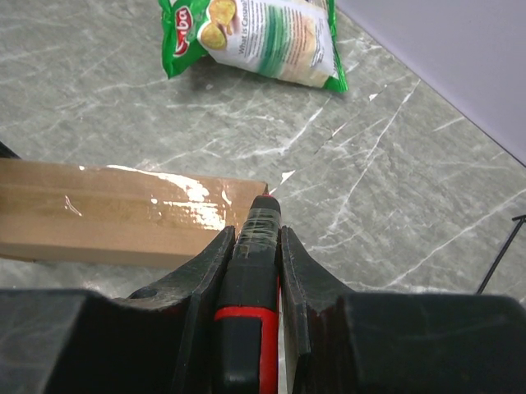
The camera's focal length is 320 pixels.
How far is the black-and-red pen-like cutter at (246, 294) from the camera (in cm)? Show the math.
Physical size ≈ 1.7 cm
Edge pixels: (220, 294), (277, 295)
Size in pixels = √((277 − 220)² + (295 − 294)²) = 57 px
Depth = focal length × physical size ÷ size in pixels = 320 × 1.7 ÷ 57 = 9.5 cm
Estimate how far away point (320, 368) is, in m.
0.06
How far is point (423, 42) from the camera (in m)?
0.50
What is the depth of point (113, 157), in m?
0.43
